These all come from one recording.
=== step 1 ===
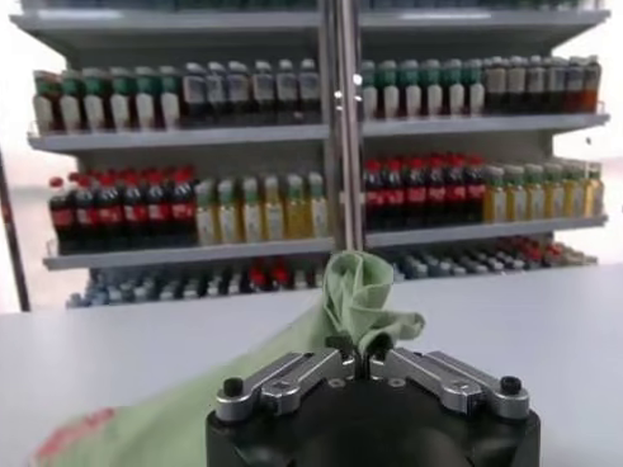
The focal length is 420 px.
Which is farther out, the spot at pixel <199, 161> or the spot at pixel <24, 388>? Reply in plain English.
Of the spot at pixel <199, 161> and the spot at pixel <24, 388>, the more distant from the viewpoint is the spot at pixel <199, 161>.
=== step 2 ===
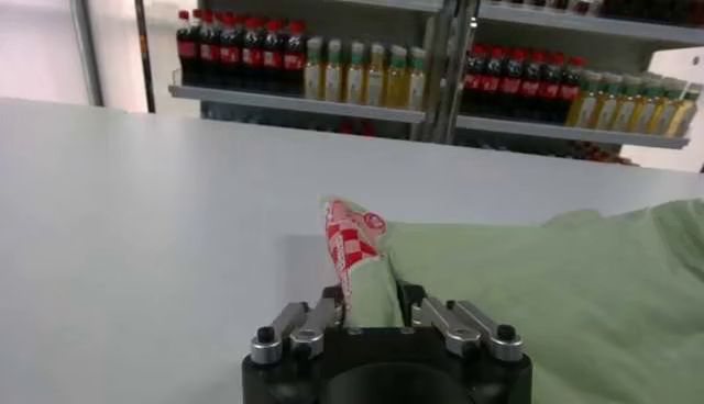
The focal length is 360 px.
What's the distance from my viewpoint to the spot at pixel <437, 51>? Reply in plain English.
From the viewpoint of this photo, the spot at pixel <437, 51> is 1.20 m away.
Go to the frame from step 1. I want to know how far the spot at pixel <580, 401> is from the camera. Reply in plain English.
The photo places the spot at pixel <580, 401> at a depth of 0.33 m.
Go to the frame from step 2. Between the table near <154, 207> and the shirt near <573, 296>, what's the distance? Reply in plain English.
Straight-line distance, the table near <154, 207> to the shirt near <573, 296>: 0.34 m.
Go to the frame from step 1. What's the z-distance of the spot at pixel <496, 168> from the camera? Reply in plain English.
The range from the camera to the spot at pixel <496, 168> is 1.42 m.
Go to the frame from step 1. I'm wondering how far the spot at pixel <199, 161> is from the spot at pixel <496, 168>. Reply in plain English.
The spot at pixel <496, 168> and the spot at pixel <199, 161> sit about 1.07 m from each other.
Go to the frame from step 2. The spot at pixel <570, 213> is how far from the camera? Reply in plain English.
In camera coordinates, the spot at pixel <570, 213> has a depth of 0.38 m.
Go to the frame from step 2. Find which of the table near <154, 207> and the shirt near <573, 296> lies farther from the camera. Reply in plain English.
Of the table near <154, 207> and the shirt near <573, 296>, the more remote from the camera is the table.
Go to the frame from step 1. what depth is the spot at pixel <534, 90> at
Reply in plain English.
Relative to the camera, the spot at pixel <534, 90> sits at a depth of 1.37 m.
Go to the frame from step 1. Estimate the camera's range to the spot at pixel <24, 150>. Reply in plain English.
The distance from the camera to the spot at pixel <24, 150> comes out to 1.77 m.
